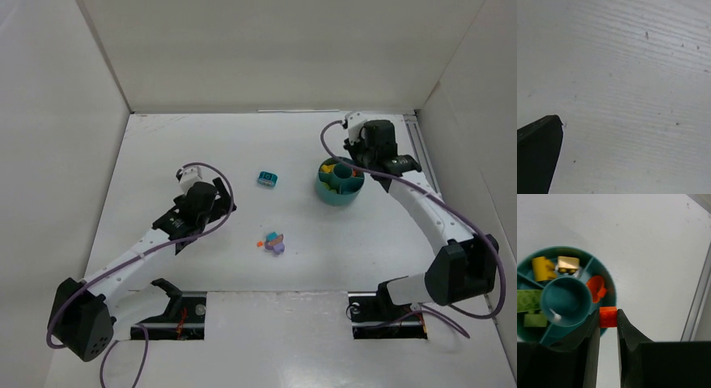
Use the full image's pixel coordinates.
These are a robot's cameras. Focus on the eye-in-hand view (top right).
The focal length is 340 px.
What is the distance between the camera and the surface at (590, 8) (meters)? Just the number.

0.239

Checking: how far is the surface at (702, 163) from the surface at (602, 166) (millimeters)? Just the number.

81

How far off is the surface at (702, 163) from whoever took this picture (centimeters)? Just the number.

26.9

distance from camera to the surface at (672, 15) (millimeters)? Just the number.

252

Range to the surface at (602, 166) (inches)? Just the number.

9.9

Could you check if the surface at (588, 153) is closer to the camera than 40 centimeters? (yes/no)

Yes.

